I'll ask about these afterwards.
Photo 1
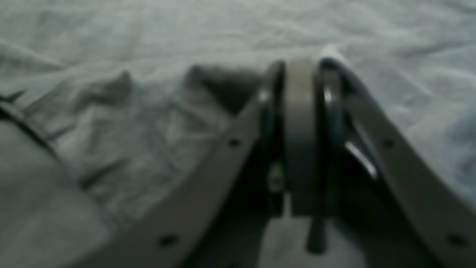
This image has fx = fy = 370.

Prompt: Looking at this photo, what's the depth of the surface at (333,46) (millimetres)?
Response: 193 mm.

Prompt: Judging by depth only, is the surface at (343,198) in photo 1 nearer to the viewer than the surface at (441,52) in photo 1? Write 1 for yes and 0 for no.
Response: 1

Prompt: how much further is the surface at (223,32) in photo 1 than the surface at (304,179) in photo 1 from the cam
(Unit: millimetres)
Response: 111 mm.

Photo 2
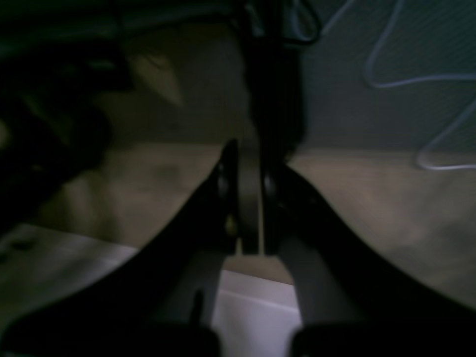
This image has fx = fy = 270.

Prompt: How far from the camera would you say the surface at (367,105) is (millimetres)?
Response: 110 mm.

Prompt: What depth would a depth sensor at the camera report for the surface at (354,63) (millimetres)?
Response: 102 mm.

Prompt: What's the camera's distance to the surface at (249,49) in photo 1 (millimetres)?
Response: 198 mm.

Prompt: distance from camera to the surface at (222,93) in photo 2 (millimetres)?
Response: 125 mm.

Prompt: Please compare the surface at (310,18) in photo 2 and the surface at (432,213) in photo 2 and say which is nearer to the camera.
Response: The surface at (310,18) in photo 2.

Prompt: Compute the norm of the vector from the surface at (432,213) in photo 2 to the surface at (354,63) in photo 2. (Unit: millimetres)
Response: 86 mm.

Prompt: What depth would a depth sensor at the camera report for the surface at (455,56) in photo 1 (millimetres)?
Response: 181 mm.

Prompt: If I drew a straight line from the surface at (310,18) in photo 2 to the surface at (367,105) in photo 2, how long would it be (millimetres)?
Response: 41 mm.

